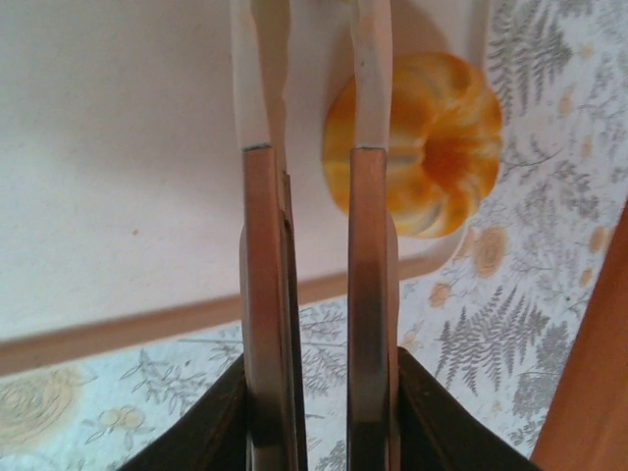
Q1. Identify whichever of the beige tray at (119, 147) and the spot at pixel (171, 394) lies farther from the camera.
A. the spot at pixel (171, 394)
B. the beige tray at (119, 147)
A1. A

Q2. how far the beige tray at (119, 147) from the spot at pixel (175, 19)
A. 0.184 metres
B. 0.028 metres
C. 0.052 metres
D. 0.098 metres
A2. C

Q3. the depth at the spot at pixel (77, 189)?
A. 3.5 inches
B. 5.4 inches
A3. B

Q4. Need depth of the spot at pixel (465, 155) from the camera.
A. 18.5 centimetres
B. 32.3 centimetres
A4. A

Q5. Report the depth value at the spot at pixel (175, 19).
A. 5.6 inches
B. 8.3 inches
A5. A

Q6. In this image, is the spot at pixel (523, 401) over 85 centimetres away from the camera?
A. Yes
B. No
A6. B

